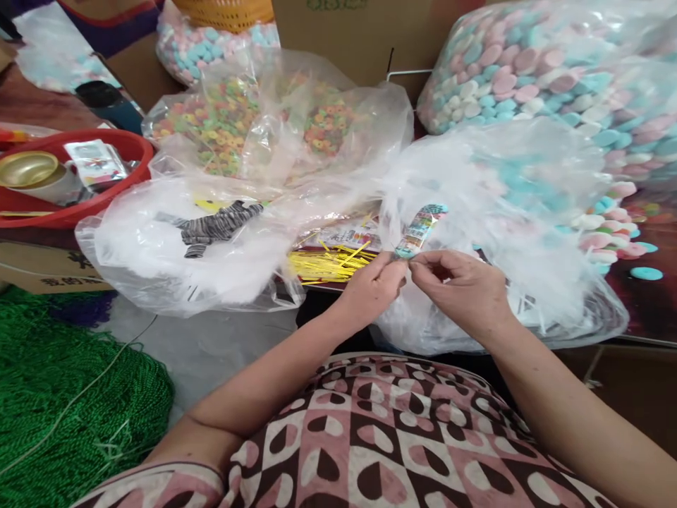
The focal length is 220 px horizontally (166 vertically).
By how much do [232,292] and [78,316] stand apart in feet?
3.93

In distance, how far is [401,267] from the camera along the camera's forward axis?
0.24m

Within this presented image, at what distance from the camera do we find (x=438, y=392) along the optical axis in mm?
252

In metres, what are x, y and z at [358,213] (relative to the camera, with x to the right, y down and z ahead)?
(0.035, -0.100, 0.412)

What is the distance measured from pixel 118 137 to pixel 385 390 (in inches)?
26.92

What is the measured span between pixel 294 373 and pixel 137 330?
108.7cm

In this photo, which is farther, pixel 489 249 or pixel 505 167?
pixel 489 249

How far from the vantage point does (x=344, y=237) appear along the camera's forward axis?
0.38 meters

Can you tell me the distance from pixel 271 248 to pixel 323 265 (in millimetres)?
89

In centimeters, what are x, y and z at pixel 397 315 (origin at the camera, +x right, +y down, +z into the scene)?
(7.6, 10.5, 29.3)

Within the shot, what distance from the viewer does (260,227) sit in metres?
0.30

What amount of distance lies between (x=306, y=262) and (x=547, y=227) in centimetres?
31.9

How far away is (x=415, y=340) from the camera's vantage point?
29.6cm

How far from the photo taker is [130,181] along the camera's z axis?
1.040ft

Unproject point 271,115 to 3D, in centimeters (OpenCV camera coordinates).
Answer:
(-12.1, -33.0, 38.7)

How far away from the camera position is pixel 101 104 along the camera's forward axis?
0.41 meters

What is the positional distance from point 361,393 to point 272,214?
0.31 metres

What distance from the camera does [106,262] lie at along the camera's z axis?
0.27 metres

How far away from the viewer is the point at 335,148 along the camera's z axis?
1.487 feet
